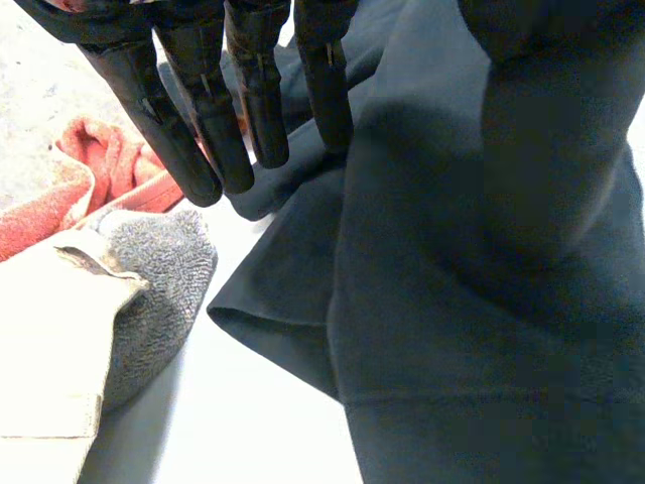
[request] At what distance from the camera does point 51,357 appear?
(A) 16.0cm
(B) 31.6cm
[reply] A
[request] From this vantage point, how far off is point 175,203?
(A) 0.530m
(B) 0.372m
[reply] B
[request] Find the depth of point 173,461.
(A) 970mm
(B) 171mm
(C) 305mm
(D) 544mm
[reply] B
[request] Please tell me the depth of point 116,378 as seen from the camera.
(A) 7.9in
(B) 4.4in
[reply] A
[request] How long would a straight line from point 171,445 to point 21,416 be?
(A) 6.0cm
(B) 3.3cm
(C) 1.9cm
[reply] A
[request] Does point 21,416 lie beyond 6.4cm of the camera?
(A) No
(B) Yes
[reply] B
